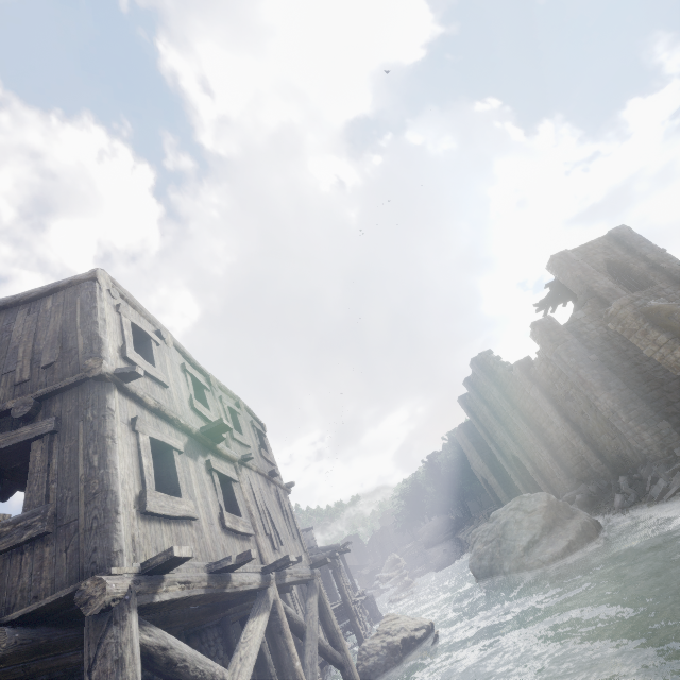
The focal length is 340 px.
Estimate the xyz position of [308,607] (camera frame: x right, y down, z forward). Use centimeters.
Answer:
(-85, 726, 924)

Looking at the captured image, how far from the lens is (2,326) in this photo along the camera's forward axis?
20.1 feet

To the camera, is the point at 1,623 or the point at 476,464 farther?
the point at 476,464

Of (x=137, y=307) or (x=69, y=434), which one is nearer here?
(x=69, y=434)

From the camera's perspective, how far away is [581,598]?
12367mm

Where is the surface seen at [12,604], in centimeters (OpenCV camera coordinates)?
(-333, 268, 346)

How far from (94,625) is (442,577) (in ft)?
125

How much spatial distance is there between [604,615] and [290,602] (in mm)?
11359

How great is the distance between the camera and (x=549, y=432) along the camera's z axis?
2547 centimetres

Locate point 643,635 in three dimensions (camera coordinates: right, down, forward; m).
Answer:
(7.45, 7.27, 8.35)

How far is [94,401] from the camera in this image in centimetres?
470

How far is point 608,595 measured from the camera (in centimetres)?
1144

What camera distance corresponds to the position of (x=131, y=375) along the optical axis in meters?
5.19

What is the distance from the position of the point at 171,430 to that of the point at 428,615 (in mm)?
23401

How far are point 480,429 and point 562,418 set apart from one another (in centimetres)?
1529

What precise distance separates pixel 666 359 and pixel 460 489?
4805cm

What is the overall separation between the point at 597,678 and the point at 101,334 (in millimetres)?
12668

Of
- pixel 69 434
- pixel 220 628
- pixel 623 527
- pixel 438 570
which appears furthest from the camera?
pixel 438 570

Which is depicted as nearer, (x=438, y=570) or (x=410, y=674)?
(x=410, y=674)

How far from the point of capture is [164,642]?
12.6 feet

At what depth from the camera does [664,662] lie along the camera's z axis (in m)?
7.11

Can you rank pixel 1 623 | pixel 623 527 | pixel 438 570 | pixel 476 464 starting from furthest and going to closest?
pixel 476 464 → pixel 438 570 → pixel 623 527 → pixel 1 623

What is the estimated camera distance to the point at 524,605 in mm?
14844
